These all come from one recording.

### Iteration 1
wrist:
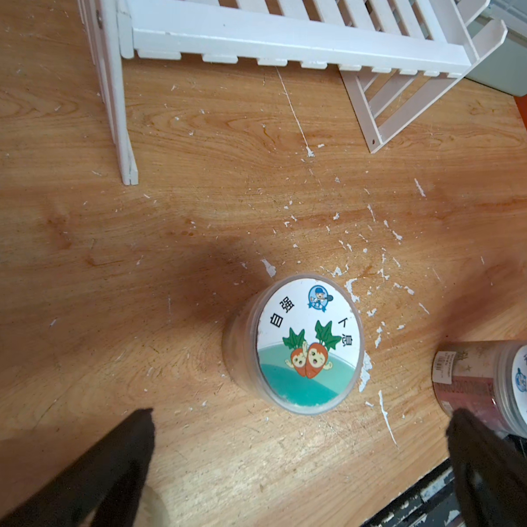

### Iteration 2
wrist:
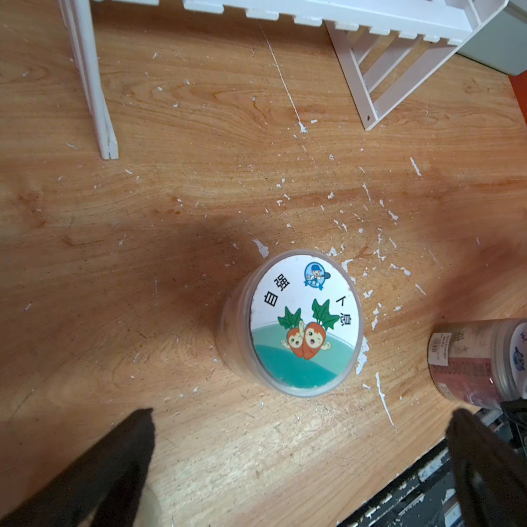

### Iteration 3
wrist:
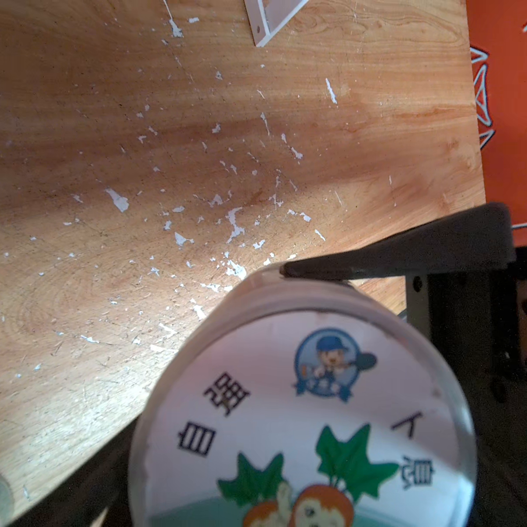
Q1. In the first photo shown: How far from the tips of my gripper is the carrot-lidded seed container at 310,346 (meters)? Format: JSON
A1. {"result_m": 0.095}

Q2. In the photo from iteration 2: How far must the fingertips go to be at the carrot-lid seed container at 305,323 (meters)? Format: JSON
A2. {"result_m": 0.085}

